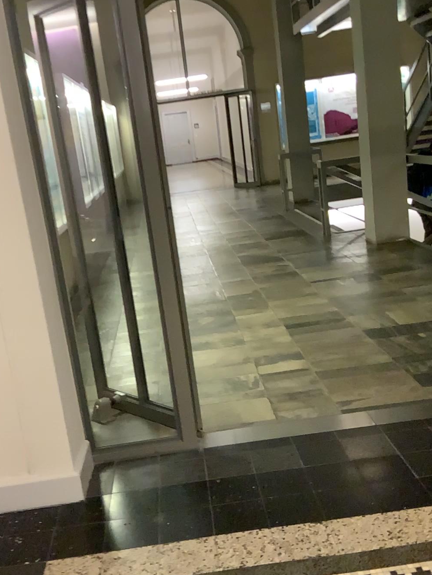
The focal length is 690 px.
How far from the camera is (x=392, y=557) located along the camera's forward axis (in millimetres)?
2222

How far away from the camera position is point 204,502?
2676 mm

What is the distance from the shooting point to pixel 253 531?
2450 millimetres

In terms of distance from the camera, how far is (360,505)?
8.30ft

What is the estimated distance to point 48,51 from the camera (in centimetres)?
336

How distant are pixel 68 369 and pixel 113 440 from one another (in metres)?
0.66

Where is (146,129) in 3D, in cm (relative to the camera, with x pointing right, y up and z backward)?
(-29, 65, -284)

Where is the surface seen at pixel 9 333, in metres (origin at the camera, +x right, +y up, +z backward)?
(-0.81, -0.18, -2.67)

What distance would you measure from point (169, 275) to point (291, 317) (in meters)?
2.09

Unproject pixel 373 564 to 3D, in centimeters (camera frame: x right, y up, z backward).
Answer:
(50, -88, -220)

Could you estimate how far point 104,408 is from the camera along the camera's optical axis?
3.63 m

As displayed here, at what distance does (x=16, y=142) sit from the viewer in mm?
2529

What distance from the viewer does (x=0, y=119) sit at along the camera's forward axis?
8.14 ft

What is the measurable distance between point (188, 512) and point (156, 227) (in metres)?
1.16

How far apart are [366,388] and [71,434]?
1579mm

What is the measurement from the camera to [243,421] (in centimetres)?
337
